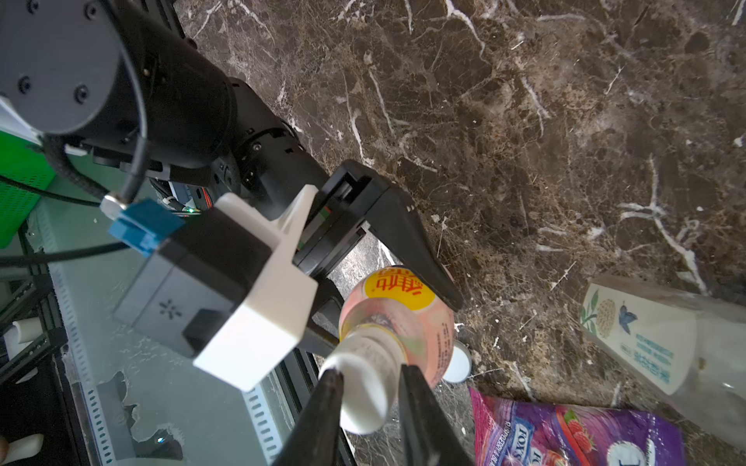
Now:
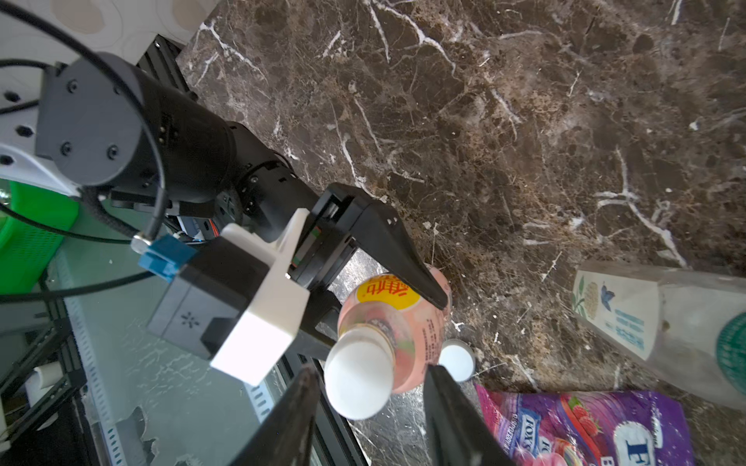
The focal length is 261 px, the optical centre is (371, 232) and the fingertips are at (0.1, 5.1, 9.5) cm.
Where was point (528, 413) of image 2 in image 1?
[522, 423]
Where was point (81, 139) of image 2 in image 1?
[43, 74]
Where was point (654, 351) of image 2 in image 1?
[682, 388]
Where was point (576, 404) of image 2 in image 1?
[571, 419]
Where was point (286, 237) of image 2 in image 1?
[292, 216]
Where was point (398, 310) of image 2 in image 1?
[412, 311]
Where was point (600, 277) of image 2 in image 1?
[620, 296]
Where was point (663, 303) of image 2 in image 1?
[702, 338]
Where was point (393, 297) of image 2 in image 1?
[406, 295]
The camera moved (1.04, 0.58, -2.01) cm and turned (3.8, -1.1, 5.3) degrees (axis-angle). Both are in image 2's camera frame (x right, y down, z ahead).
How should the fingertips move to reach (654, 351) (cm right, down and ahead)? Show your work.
Same point in image 1: (682, 388)
Lens distortion: small
Corrected for the turn = (682, 388) rotated by (-3.8, 1.1, -5.3) degrees = (722, 385)
Parallax in x = 722 - 654 = 68 px
Pixels from centre = 722 - 371 = 351 px
Depth = (focal length · move right - pixels from centre · move ahead) / parallax = (261 · 1.04 - 351 · (-2.01)) / 68 = (271.44 - (-705.51)) / 68 = 976.95 / 68 = 14.4 cm
Right of the camera ≈ 15.6 cm
Down from the camera ≈ 6.2 cm
From the fingertips = (right, down, depth) - fingertips = (15.6, 6.2, 14.4) - (0.1, 5.1, 9.5) = (15.5, 1.1, 4.9) cm
Is that point where the fingertips would close? no
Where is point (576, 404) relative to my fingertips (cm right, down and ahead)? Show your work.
Same point in image 1: (571, 419)
Lens distortion: small
Corrected for the turn = (571, 419) rotated by (-3.8, 1.1, -5.3) degrees = (608, 429)
Parallax in x = 608 - 576 = 32 px
Pixels from centre = 608 - 371 = 237 px
Depth = (focal length · move right - pixels from centre · move ahead) / parallax = (261 · 1.04 - 237 · (-2.01)) / 32 = (271.44 - (-476.37)) / 32 = 747.81 / 32 = 23.4 cm
Right of the camera ≈ 18.3 cm
Down from the camera ≈ 14.5 cm
From the fingertips = (right, down, depth) - fingertips = (18.3, 14.5, 23.4) - (0.1, 5.1, 9.5) = (18.2, 9.4, 13.9) cm
Is that point where the fingertips would close? no
